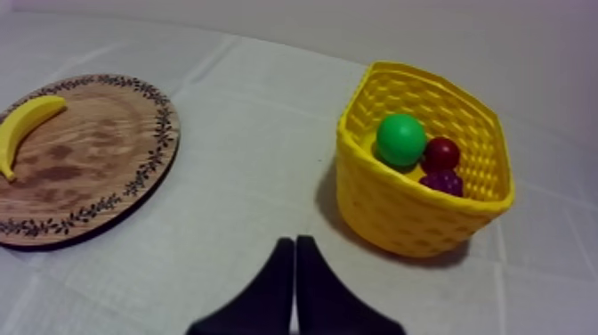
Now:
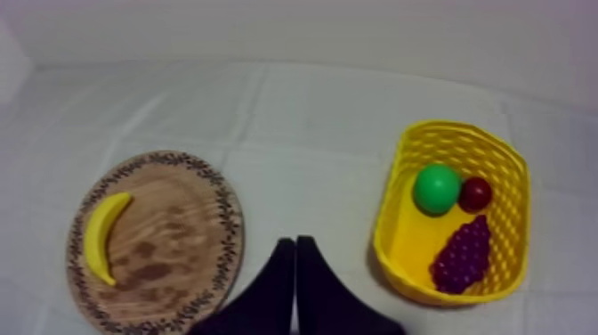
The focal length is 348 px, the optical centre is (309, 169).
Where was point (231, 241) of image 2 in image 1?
[161, 151]
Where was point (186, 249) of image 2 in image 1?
[106, 156]
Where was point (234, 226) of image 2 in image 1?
[168, 140]
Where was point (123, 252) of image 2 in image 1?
[34, 152]
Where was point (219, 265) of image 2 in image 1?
[138, 172]
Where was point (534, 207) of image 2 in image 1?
hidden
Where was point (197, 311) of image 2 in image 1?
[94, 215]
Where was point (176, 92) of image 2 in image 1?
[142, 41]
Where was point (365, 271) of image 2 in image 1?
[314, 209]
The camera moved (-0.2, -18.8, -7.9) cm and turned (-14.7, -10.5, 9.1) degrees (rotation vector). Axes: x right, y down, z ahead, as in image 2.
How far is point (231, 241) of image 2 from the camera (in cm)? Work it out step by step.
Same point in image 1: (161, 151)
Lens distortion: too large to triangulate
Depth by eye ~ 44.9 cm
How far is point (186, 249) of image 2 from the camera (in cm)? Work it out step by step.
Same point in image 1: (106, 156)
Lens distortion: too large to triangulate
Depth by eye ~ 45.4 cm
